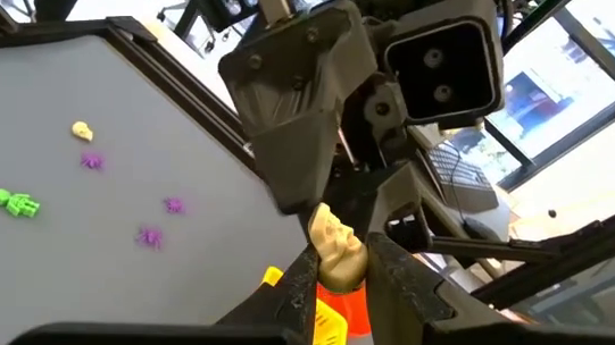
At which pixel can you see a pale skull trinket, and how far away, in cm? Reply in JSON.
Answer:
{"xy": [335, 250], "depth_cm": 9.5}

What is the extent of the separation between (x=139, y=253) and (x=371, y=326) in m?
0.34

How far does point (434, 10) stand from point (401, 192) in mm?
84

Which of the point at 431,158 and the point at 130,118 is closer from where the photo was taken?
the point at 130,118

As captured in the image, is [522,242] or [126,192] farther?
[522,242]

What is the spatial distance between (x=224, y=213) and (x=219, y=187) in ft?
0.15

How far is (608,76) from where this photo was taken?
2939 millimetres

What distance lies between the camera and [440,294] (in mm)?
68

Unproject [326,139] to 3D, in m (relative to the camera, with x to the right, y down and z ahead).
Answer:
(0.006, -0.010, 0.117)

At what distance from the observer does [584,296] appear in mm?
2215

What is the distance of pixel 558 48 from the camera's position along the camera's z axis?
301.8cm

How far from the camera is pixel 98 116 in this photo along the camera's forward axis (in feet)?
1.48

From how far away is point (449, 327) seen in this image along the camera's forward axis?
5.6cm

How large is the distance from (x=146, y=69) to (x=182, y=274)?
35.2 centimetres

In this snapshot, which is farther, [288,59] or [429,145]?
[429,145]

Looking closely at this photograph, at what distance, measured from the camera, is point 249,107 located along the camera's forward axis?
14.0 cm

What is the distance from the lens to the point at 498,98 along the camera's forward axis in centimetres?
17.4

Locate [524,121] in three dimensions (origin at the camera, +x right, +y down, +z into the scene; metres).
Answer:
(1.856, -0.431, 3.237)
